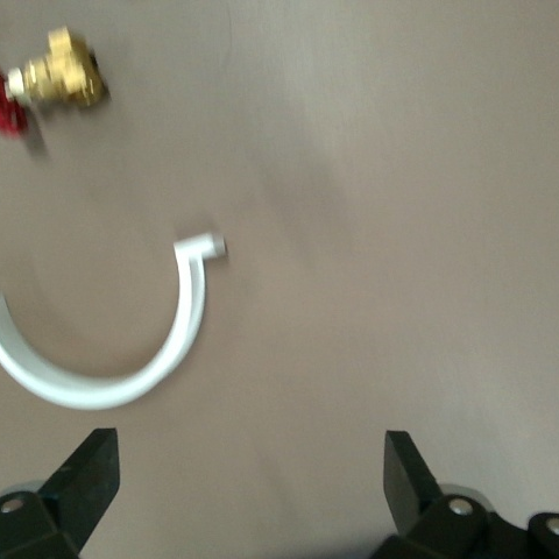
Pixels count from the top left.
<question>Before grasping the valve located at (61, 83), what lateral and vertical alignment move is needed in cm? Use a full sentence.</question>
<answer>To point right at the valve located at (61, 83), I need to shift 13.0 cm to the left and 17.9 cm up.</answer>
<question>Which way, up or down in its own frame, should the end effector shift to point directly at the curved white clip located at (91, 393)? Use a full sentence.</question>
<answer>In gripper coordinates, the vertical direction toward the curved white clip located at (91, 393) is down.</answer>
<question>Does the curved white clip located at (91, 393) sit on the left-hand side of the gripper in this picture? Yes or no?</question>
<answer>yes</answer>
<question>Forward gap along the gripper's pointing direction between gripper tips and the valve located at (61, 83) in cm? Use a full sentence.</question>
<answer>The along-axis distance from the fingertips to the valve located at (61, 83) works out to 13.8 cm.</answer>
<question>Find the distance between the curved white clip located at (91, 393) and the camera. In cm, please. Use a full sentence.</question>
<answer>The depth of the curved white clip located at (91, 393) is 30.6 cm.</answer>
